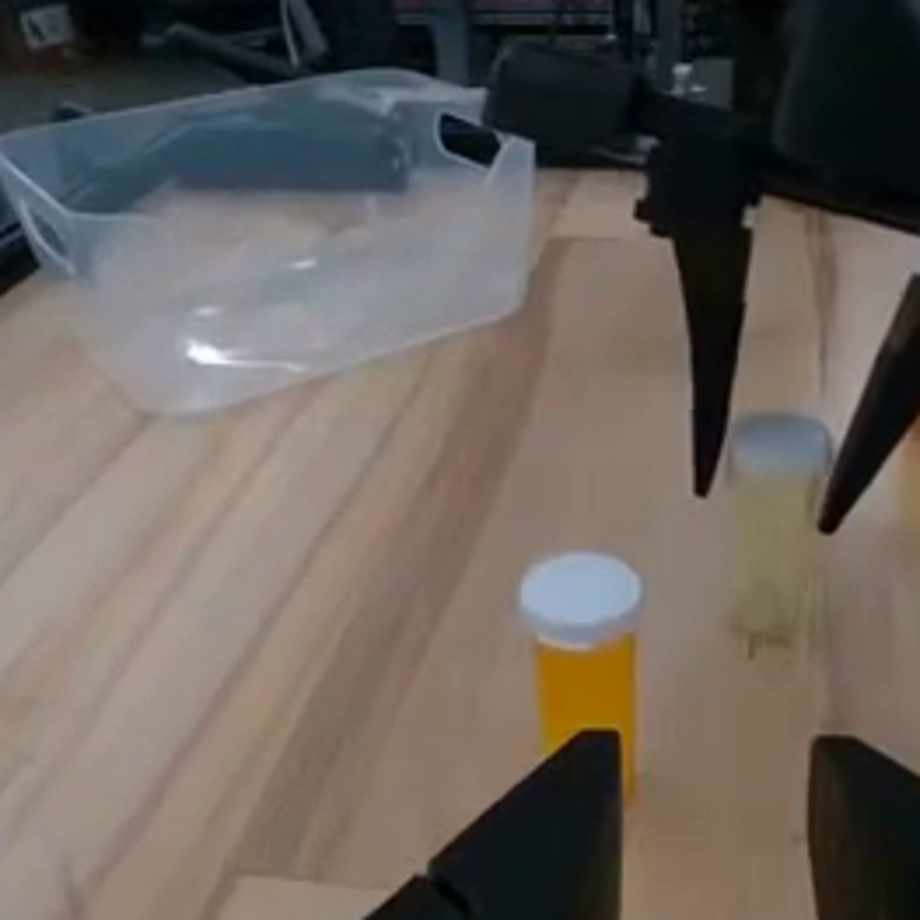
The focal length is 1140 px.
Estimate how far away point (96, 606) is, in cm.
35.1
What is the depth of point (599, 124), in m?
0.263
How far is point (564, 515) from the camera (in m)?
0.389
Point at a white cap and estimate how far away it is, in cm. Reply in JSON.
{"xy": [578, 585], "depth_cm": 25.3}
